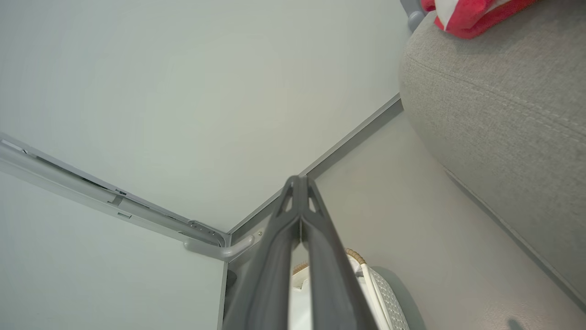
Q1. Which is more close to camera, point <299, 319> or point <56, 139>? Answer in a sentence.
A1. Point <299, 319> is nearer the lens.

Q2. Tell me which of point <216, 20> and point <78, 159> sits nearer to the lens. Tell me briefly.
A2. Should be point <216, 20>.

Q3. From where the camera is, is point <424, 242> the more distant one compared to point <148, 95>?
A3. no

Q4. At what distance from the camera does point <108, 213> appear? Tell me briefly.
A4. Roughly 0.633 m.

